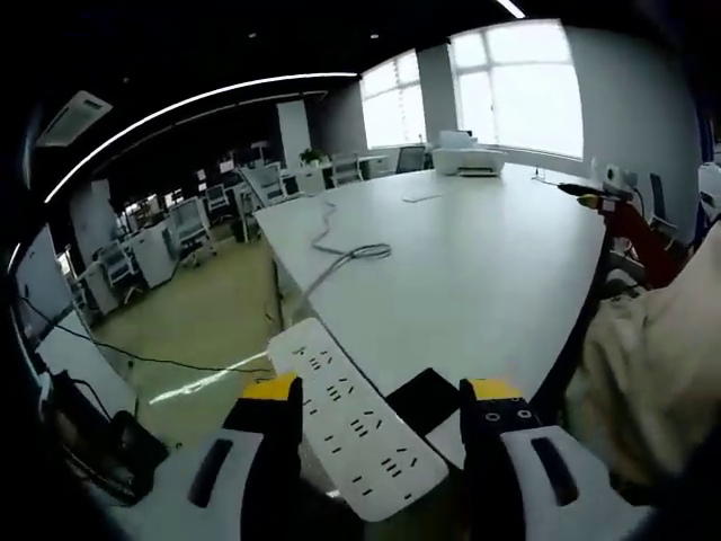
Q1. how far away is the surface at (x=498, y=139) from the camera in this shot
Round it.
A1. 8ft

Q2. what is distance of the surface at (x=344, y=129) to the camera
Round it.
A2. 15ft

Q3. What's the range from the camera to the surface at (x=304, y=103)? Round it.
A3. 15ft

